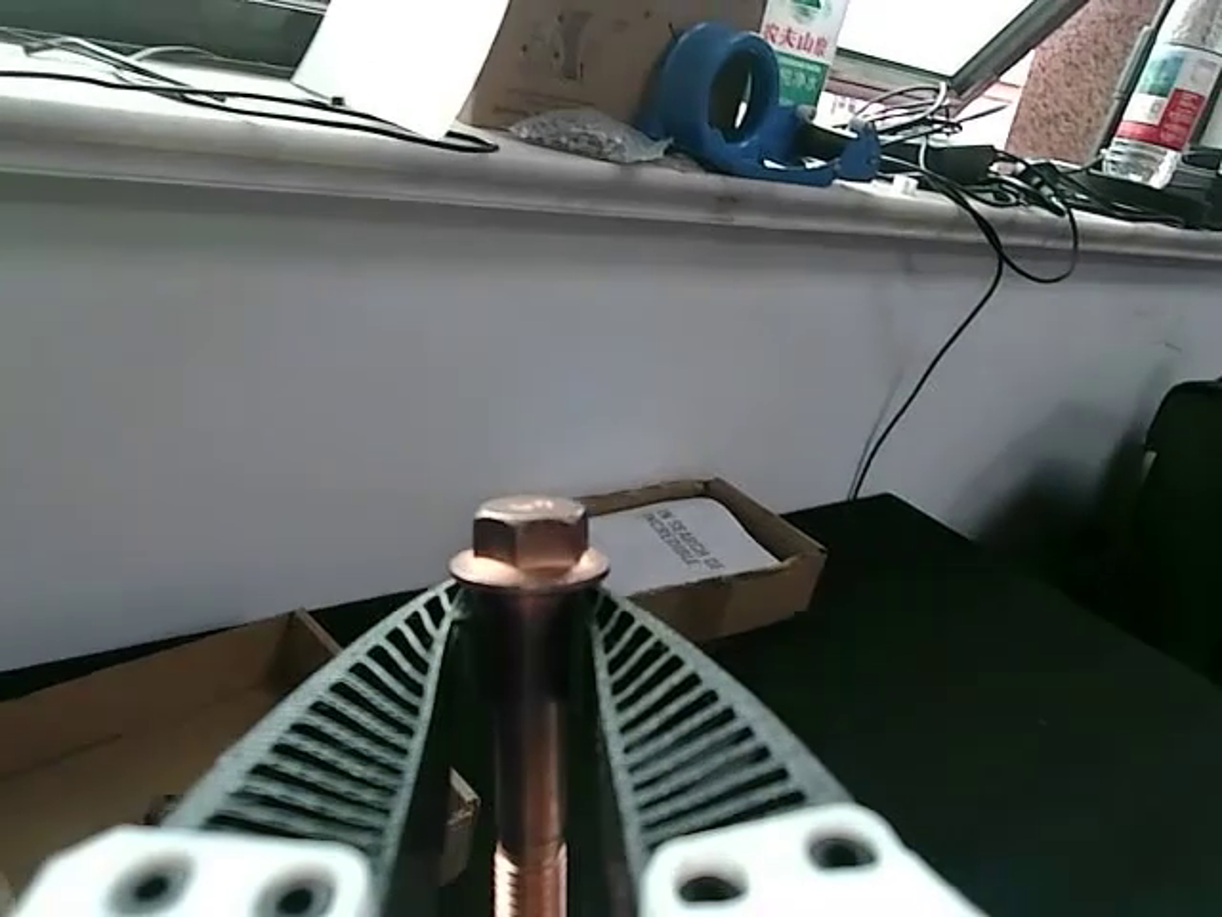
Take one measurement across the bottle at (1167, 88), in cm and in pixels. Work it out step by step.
Physical size ~ 6.7 cm
Endpoints: (1140, 76), (1205, 105)
Apparent size = sqrt((1205 - 1140)**2 + (105 - 76)**2) = 71 px
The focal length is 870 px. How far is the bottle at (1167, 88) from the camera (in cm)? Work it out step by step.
Depth = focal length * physical size / apparent size = 870 * 6.7 / 71 = 82.1 cm
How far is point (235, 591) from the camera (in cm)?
46.7
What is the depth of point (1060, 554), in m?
0.980
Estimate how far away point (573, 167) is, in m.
0.437
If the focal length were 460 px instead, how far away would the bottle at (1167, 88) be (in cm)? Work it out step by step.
Depth = focal length * physical size / apparent size = 460 * 6.7 / 71 = 43.4 cm
